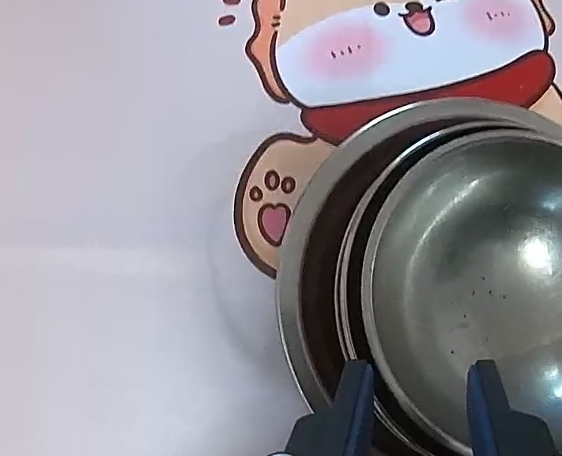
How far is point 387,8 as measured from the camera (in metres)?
0.246

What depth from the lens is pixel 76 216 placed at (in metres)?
0.222

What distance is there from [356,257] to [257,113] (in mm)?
114

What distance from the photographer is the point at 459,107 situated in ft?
0.561

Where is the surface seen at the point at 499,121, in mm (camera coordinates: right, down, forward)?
(79, -41, 164)

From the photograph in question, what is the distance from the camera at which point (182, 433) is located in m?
0.196

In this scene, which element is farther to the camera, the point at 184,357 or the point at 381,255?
the point at 184,357

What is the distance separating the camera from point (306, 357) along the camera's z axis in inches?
5.95

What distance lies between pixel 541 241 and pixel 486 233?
0.066 ft

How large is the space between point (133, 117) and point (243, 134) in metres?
0.059

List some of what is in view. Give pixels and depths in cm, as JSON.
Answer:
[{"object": "table", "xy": [44, 160], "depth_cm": 23.1}]

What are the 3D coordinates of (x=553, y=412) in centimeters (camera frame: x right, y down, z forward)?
(8.2, 5.8, 12.5)

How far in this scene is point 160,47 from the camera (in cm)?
24.4

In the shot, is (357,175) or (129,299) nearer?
(357,175)

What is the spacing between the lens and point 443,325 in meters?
0.139

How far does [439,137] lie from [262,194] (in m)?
0.092

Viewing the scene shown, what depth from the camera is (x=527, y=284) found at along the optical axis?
141 mm

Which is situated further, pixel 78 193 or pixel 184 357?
pixel 78 193
